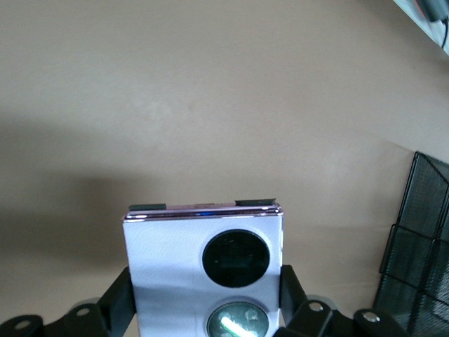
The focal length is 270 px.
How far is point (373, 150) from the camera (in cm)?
41.4
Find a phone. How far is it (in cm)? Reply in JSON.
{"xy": [205, 260], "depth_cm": 12.6}
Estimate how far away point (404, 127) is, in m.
0.44
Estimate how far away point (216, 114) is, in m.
0.28
